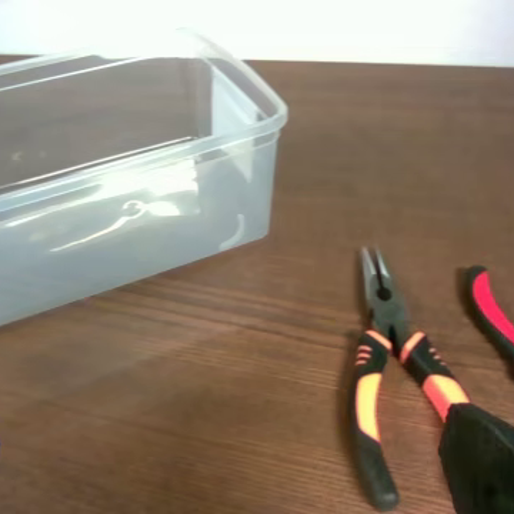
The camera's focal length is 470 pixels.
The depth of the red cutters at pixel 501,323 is 10.2 inches.
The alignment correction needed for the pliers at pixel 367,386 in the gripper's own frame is 3.0 inches right and 3.4 inches down.
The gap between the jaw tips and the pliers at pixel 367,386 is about 6.4 inches.
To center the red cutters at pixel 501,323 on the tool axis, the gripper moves 6.3 inches right and 2.8 inches down.
